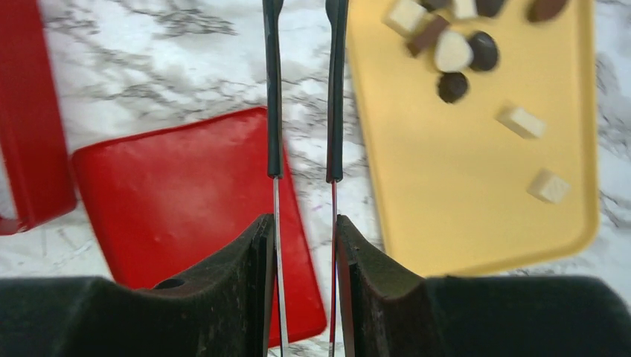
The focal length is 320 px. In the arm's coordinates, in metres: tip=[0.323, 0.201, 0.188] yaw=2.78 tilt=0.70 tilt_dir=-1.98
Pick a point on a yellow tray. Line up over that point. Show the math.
Yellow tray: pixel (467, 226)
Where the gripper would land: (306, 170)
Gap right in the picture ≈ 0.166 m
Gap up in the picture ≈ -0.062 m
Picture right, in the arm's axes = (cos(yaw), sin(yaw)) = (cos(2.78), sin(2.78)) = (-0.935, 0.354)
Picture up, in the arm's axes = (-sin(yaw), cos(yaw)) = (-0.354, -0.935)
Move = gap right × picture right + gap up × picture up = 0.166 × (-0.935, 0.354) + (-0.062) × (-0.354, -0.935) = (-0.133, 0.117) m
Target = tip + move = (0.323, 0.201) + (-0.133, 0.117) = (0.190, 0.318) m
Length of the move = √((-0.133)² + 0.117²) = 0.177 m
Lined up already (within 0.02 m)? 0.177 ≥ 0.02, so no
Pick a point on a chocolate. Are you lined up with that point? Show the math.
Chocolate: pixel (425, 39)
Where the gripper would land: (306, 170)
Gap right in the picture ≈ 0.105 m
Gap up in the picture ≈ 0.116 m
Picture right, in the arm's axes = (cos(yaw), sin(yaw)) = (cos(2.78), sin(2.78)) = (-0.935, 0.354)
Picture up, in the arm's axes = (-sin(yaw), cos(yaw)) = (-0.354, -0.935)
Move = gap right × picture right + gap up × picture up = 0.105 × (-0.935, 0.354) + 0.116 × (-0.354, -0.935) = (-0.139, -0.071) m
Target = tip + move = (0.323, 0.201) + (-0.139, -0.071) = (0.184, 0.130) m
Length of the move = √((-0.139)² + (-0.071)²) = 0.156 m
Lined up (within 0.02 m)? 0.156 ≥ 0.02, so no
